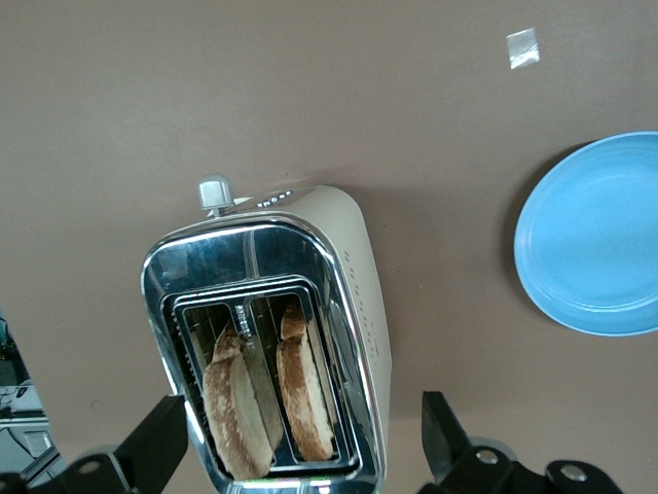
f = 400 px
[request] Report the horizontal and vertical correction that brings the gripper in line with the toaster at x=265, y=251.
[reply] left 3.3 centimeters, up 5.3 centimeters
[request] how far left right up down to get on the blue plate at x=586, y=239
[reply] right 26.2 centimeters, up 5.4 centimeters
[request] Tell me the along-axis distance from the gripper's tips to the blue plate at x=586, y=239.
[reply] about 23.4 centimeters
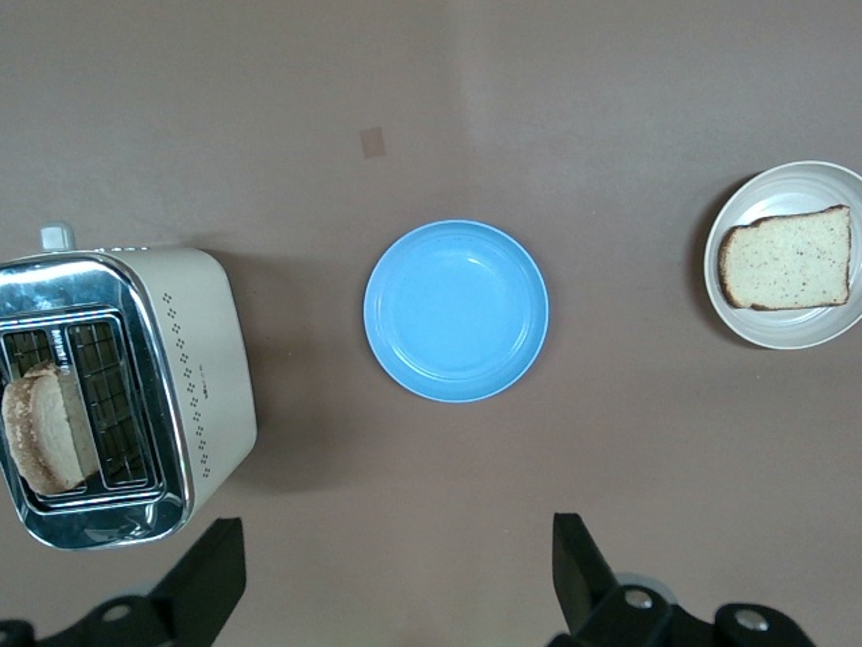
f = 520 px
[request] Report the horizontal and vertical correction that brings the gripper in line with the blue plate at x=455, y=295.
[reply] right 3.2 centimeters, up 6.2 centimeters
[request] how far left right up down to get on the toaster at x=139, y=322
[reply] left 22.2 centimeters, up 4.6 centimeters
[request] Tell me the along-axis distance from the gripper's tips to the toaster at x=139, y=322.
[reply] about 24.7 centimeters
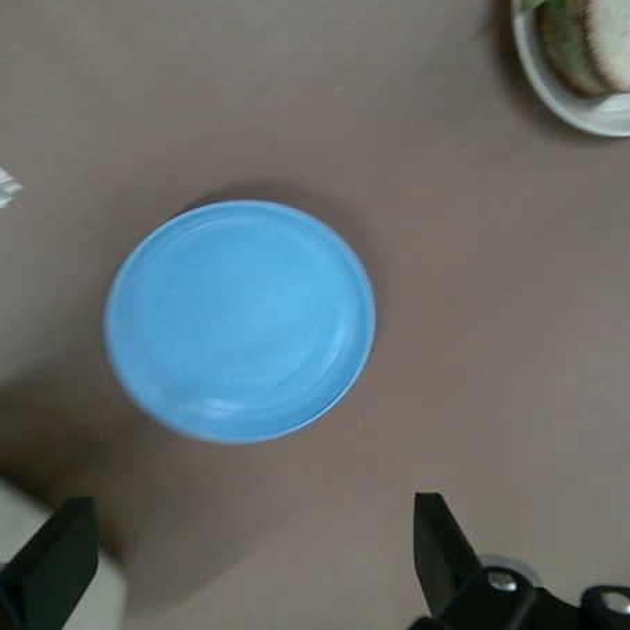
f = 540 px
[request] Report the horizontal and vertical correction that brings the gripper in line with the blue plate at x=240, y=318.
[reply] left 3.1 centimeters, up 2.8 centimeters
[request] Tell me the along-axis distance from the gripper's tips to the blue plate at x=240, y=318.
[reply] about 25.7 centimeters
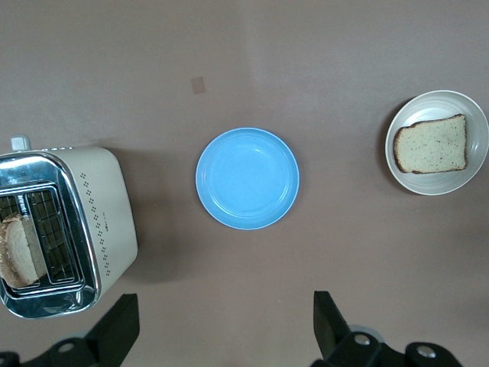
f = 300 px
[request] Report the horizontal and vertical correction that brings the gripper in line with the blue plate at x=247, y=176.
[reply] right 1.0 centimeters, up 4.6 centimeters
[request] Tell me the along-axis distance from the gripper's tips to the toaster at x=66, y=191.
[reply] about 25.2 centimeters
